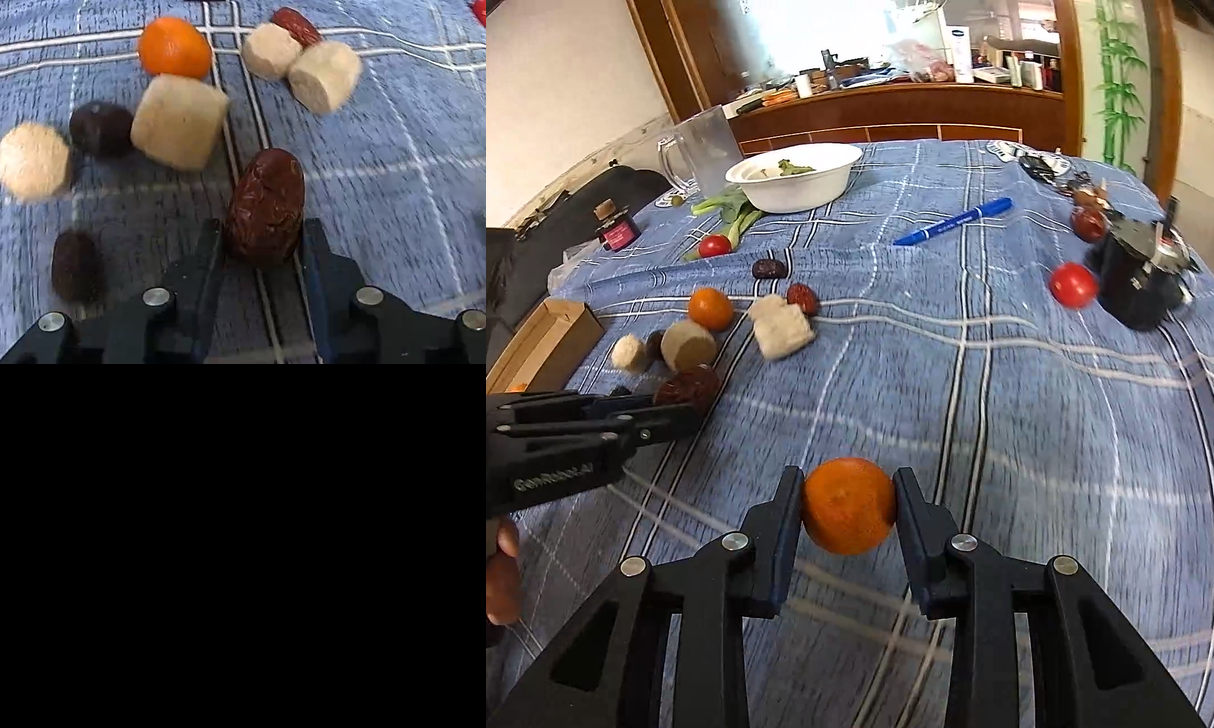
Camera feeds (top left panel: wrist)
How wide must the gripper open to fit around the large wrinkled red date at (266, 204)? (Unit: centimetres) 2.5
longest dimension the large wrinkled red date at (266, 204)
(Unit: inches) 1.6
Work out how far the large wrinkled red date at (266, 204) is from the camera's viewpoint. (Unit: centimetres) 11.3
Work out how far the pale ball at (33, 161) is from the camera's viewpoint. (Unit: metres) 0.108
